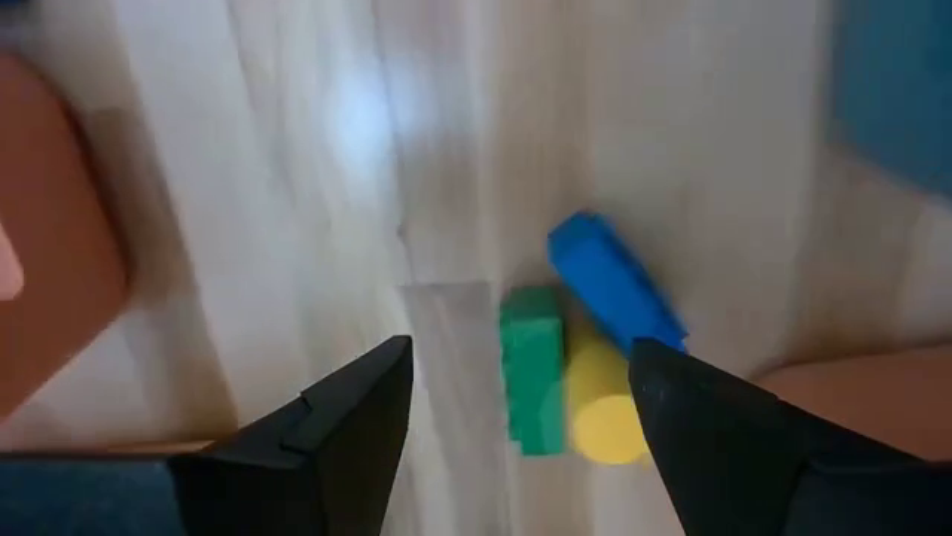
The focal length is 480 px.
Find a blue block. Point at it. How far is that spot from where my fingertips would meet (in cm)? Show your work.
Where the fingertips would meet: pixel (525, 356), depth ≈ 11.0 cm
Blue block: pixel (616, 283), depth ≈ 17.0 cm
Ahead = object depth - fingertip depth = 17.0 - 11.0 = 6.0 cm
Right of the fingertips ≈ 3.8 cm
Down from the fingertips ≈ -1.5 cm
Total distance = √(ahead² + right² + down²) = √(6.0² + 3.8² + (-1.5)²) = 7.3 cm
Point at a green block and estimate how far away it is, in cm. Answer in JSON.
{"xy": [531, 390], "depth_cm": 19.0}
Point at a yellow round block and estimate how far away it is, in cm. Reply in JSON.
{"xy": [609, 420], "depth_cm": 16.3}
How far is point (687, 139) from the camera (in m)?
0.184
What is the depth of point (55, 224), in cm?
17.3
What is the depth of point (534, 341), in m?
0.182
